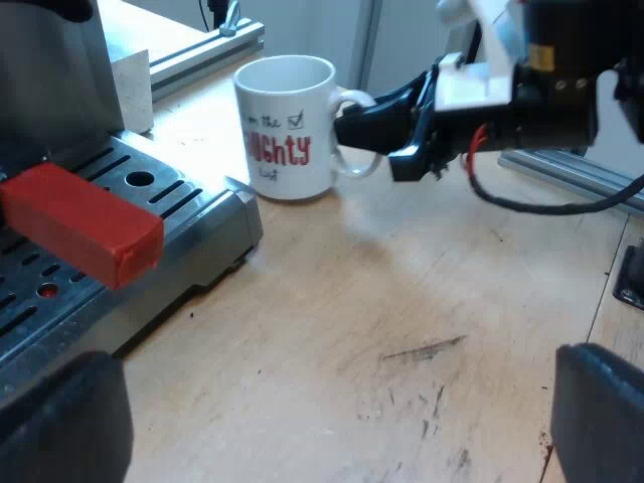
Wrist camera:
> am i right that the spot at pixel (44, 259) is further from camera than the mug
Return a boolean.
false
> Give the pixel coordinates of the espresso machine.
(200, 226)
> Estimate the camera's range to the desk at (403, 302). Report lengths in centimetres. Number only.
44.9
